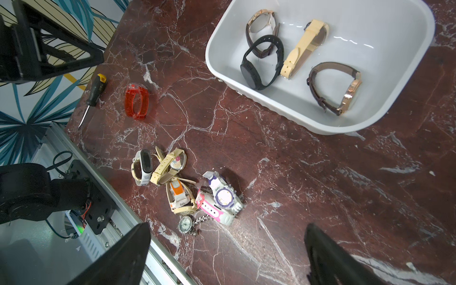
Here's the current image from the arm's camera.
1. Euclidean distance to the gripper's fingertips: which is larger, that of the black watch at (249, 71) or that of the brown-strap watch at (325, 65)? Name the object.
the brown-strap watch
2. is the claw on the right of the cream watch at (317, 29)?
no
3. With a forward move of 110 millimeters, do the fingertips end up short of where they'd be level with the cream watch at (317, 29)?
yes
